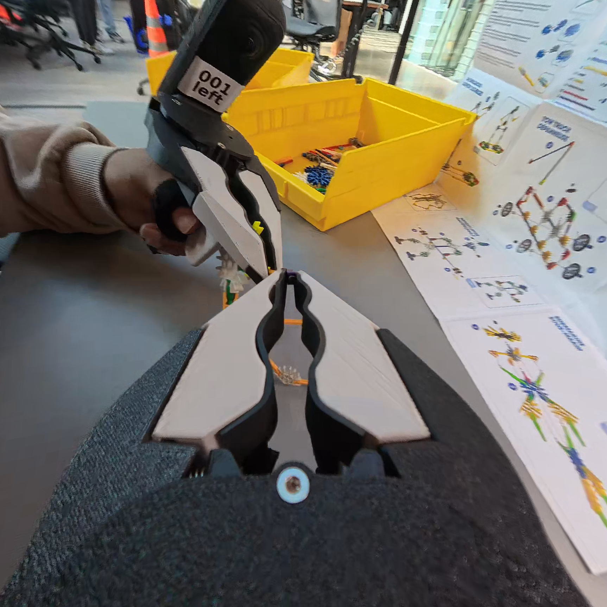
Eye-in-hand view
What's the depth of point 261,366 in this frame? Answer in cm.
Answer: Around 8.1 centimeters.
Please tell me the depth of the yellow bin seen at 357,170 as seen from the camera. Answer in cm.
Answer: Around 31.2 centimeters.
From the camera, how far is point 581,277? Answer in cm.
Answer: Around 31.0 centimeters.
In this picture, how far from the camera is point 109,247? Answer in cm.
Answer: Around 30.1 centimeters.
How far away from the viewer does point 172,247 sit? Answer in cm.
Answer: Around 22.6 centimeters.
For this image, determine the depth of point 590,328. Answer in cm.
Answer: Around 29.5 centimeters.
